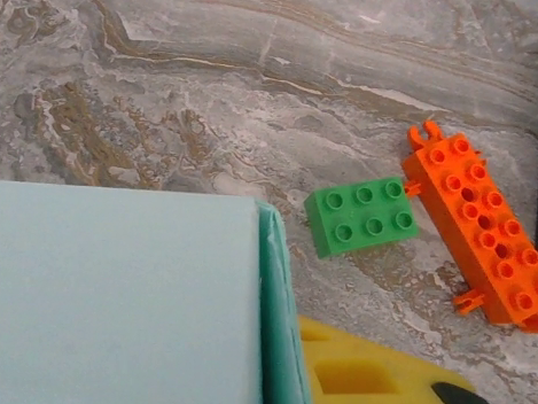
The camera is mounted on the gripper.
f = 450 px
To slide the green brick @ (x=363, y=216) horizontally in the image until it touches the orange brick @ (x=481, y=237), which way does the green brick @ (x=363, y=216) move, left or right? Right
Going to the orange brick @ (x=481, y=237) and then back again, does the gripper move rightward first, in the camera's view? Yes
